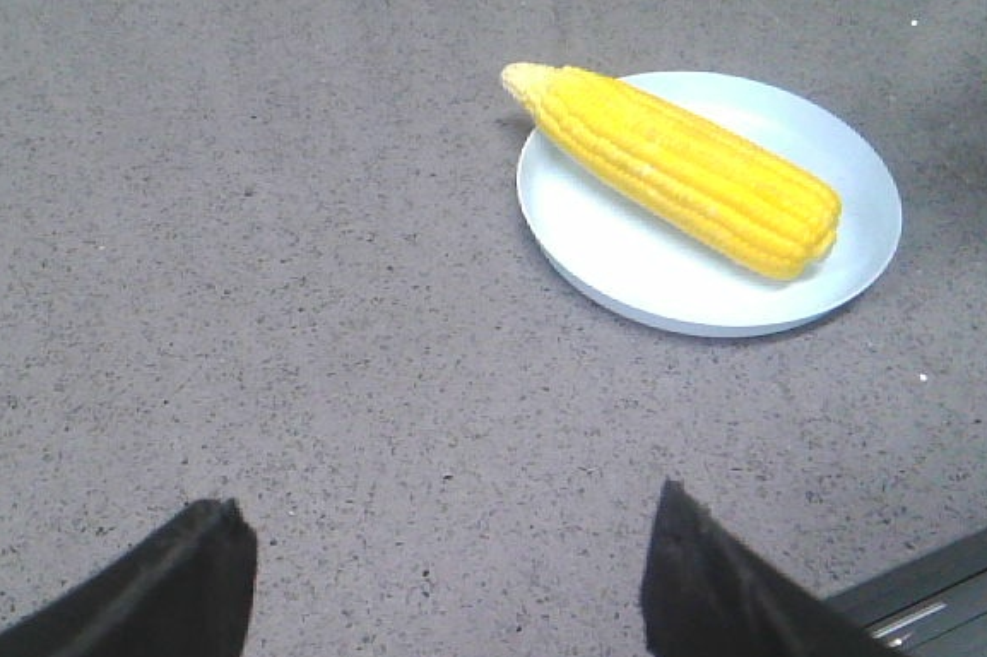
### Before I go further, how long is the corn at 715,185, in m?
0.18 meters.

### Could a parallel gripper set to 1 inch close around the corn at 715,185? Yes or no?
No.

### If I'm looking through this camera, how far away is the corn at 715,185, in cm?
38 centimeters.

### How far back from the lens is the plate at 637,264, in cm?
40 centimeters.

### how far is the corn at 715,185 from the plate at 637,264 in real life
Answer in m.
0.05 meters.

